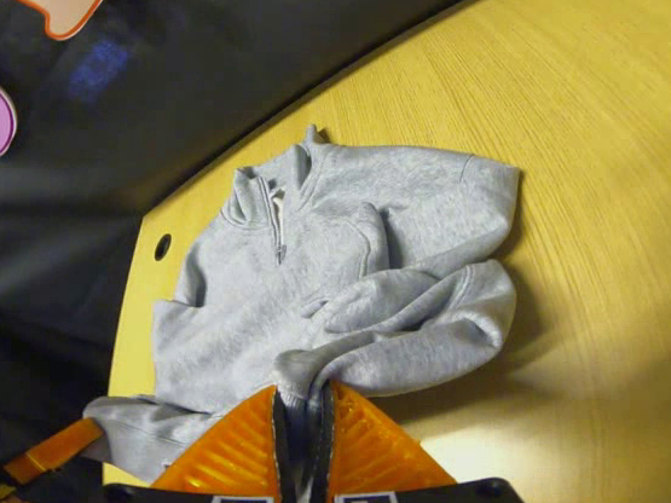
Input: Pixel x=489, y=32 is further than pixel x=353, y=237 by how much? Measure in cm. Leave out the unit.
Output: 6
